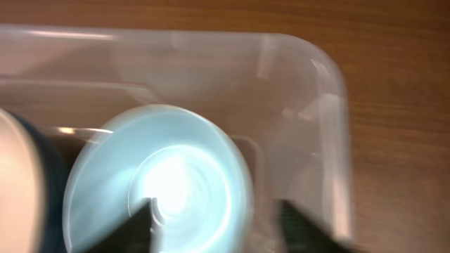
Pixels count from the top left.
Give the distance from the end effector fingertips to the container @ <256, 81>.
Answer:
7in, roughly.
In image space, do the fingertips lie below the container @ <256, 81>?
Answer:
Yes.
